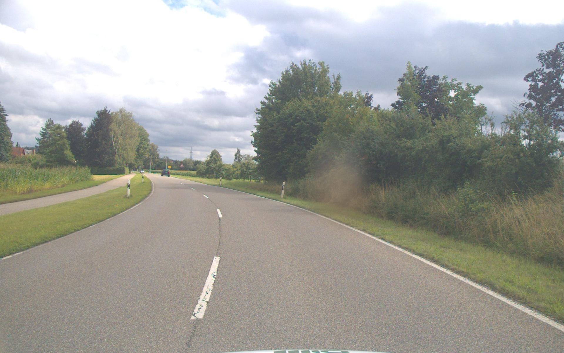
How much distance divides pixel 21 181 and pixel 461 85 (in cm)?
3262

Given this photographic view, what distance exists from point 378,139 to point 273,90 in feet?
89.9

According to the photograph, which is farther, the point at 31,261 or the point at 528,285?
the point at 31,261

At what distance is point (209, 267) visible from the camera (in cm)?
806

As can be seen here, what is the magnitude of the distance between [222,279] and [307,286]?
4.38 feet

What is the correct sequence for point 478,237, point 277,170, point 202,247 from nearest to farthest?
point 202,247 < point 478,237 < point 277,170

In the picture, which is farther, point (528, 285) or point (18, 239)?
point (18, 239)

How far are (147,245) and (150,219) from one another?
5806 millimetres

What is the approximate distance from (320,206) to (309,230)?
9.34 metres

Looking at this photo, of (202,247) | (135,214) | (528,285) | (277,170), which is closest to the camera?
(528,285)

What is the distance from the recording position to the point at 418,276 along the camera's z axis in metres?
7.28

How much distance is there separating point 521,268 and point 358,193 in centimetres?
1324

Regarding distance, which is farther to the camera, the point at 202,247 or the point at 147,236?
the point at 147,236

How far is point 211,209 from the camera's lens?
66.6ft

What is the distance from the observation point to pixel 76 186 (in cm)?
4173

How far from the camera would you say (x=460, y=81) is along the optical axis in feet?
123

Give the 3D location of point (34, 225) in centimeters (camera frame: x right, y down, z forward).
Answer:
(-728, 143, 1370)

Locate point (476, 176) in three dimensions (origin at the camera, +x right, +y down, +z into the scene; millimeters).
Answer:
(6016, 77, 14989)

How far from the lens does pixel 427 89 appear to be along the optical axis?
123 feet

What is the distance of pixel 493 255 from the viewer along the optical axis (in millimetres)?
9782

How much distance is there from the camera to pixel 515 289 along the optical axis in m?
6.18

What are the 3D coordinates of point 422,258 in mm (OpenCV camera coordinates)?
(2531, 1506, 8857)

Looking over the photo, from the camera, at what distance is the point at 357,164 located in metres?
20.5
